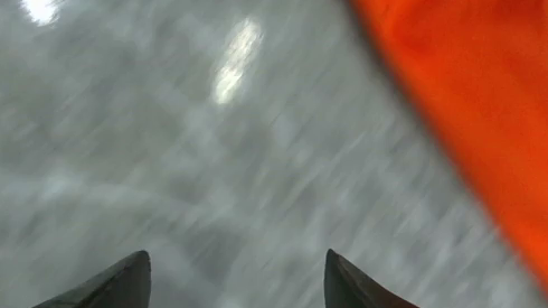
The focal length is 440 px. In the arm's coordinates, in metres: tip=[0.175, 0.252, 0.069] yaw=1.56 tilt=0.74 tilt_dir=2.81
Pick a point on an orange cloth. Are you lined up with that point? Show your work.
Orange cloth: at (485, 26)
Where the gripper would land if lowered straight down: (204, 225)
Error right in the image: about 0.143 m
Error up in the image: about 0.095 m
Image right, in the arm's axes = (cos(yaw), sin(yaw)) = (cos(1.56), sin(1.56)) = (0.011, 1.000)
Image up, in the arm's axes = (-sin(yaw), cos(yaw)) = (-1.000, 0.011)
Move = error right * image right + error up * image up = 0.143 * (0.011, 1.000) + 0.095 * (-1.000, 0.011) = (-0.093, 0.144) m
New position = tip + move = (0.175, 0.252) + (-0.093, 0.144) = (0.082, 0.396) m
Distance to move = sqrt((-0.093)^2 + 0.144^2) = 0.171 m
Lined up (within 0.02 m)? 0.171 >= 0.02, so no
